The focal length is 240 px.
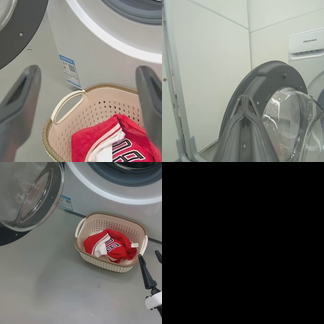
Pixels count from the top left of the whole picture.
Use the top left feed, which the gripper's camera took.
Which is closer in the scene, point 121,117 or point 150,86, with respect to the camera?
point 150,86

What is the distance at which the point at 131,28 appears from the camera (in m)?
0.51

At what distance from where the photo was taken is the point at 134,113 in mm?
571

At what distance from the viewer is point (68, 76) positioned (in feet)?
2.60

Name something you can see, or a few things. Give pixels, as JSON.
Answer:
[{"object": "basket", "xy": [64, 106]}]

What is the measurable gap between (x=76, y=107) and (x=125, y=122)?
130 mm

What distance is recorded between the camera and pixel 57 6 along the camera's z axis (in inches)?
24.09

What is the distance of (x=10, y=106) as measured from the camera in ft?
0.29

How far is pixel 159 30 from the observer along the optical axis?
18.59 inches

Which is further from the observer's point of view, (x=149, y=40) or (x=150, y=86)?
(x=149, y=40)

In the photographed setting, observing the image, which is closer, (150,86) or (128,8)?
(150,86)

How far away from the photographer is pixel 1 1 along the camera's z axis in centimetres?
47.9

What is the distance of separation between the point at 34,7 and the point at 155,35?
0.27 m

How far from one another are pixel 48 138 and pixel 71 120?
0.08 m

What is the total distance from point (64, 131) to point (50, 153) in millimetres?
79

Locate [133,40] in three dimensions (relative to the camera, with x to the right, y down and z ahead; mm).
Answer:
(112, -87, 522)

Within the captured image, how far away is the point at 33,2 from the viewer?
0.53 m

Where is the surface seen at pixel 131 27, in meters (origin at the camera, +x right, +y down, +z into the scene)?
(0.106, -0.114, 0.507)
